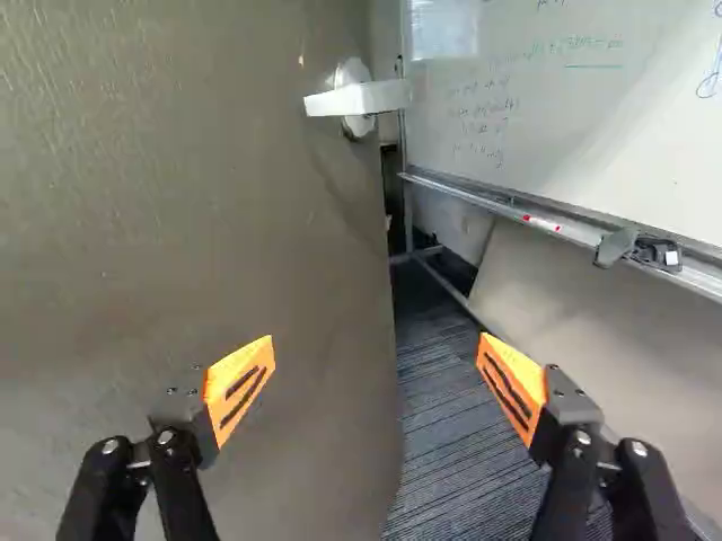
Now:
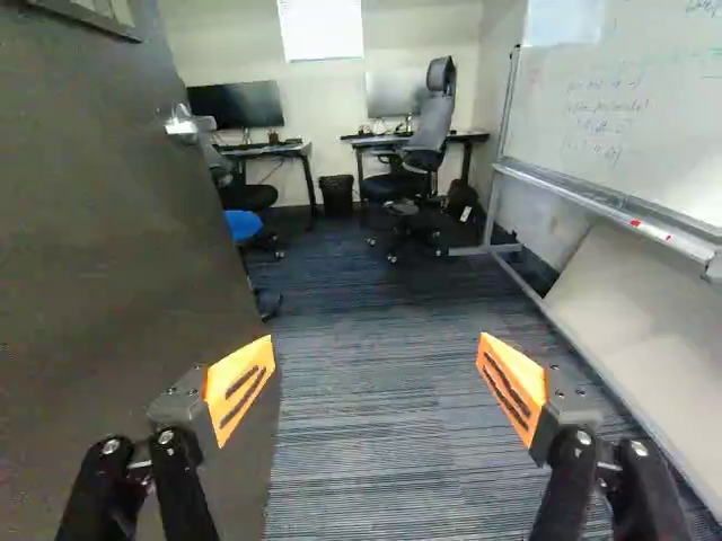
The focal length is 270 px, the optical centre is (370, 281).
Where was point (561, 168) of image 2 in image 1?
[457, 171]
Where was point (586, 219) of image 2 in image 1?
[489, 218]
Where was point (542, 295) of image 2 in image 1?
[466, 294]
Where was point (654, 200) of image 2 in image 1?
[537, 193]
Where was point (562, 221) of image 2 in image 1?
[471, 221]
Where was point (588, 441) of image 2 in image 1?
on the gripper
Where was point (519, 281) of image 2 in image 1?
[444, 283]
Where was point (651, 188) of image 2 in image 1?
[535, 183]
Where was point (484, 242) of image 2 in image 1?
[408, 249]
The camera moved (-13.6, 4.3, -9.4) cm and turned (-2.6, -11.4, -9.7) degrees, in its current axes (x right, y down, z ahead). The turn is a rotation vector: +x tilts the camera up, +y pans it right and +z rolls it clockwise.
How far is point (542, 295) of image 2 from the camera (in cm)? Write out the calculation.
In image 1: (466, 294)
Lens distortion: small
With the camera's turn undone = (466, 294) rotated by (2.6, 11.4, 9.7) degrees = (528, 305)
Shift in x = 528 - 542 = -14 px
Pixels from centre = 528 - 370 = 158 px
Depth = (focal length × move right - pixels from centre × move ahead) / shift = (270 × (-13.6) - 158 × (-9.4)) / (-14) = (-3672 - (-1485.2)) / (-14) = -2186.8 / (-14) = 156.2 cm
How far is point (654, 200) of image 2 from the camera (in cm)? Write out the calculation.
In image 1: (537, 193)
Lens distortion: too large to triangulate
Depth by eye ≈ 77.1 cm
